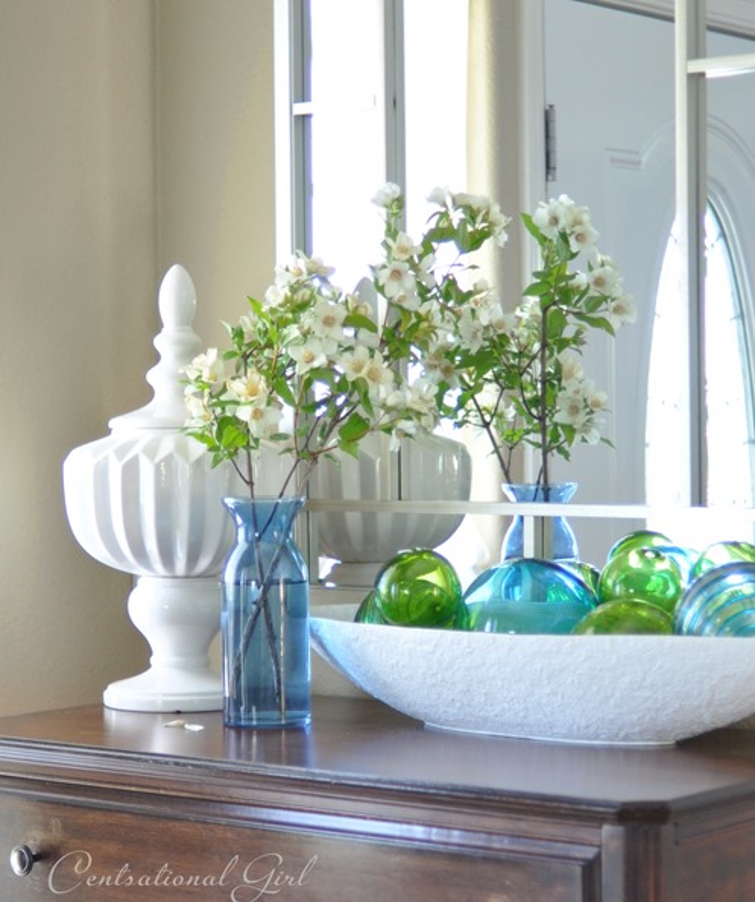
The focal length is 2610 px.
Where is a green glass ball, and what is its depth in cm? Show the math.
Pixel: (625, 618)
Endpoints: (578, 623), (670, 617)
Size in the image = √((670 − 578)² + (623 − 617)²) = 92 px
True size ≈ 7.9 cm
Distance = focal length × true size / size in the image = 2610 × 7.9 / 92 = 224.1 cm
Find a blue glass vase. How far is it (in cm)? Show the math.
Pixel: (266, 617)
Endpoints: (263, 498), (266, 726)
Size in the image = √((266 − 263)² + (726 − 498)²) = 228 px
True size ≈ 20.3 cm
Distance = focal length × true size / size in the image = 2610 × 20.3 / 228 = 232.4 cm
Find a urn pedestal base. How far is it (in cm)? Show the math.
Pixel: (173, 647)
Endpoints: (163, 711), (186, 579)
Size in the image = √((186 − 163)² + (711 − 579)²) = 134 px
True size ≈ 12.7 cm
Distance = focal length × true size / size in the image = 2610 × 12.7 / 134 = 247.4 cm
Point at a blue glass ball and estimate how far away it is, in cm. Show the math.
Pixel: (527, 599)
Endpoints: (465, 600), (594, 596)
Size in the image = √((594 − 465)² + (600 − 596)²) = 129 px
True size ≈ 11.4 cm
Distance = focal length × true size / size in the image = 2610 × 11.4 / 129 = 230.7 cm
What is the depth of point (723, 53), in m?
2.364
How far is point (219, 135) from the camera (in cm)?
275.6
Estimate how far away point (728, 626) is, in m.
2.194
